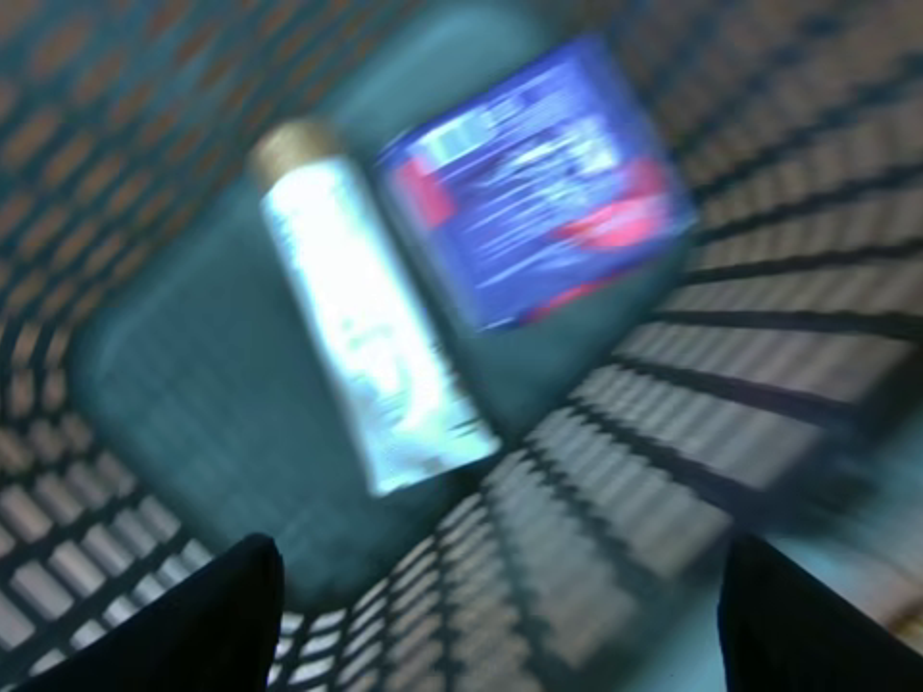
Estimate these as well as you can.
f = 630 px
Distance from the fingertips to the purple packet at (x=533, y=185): 289 mm.
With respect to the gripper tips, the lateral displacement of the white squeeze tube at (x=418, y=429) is 45 mm left.
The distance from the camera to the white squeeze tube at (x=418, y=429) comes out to 375 mm.
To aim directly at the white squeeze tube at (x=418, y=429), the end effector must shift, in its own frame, down.
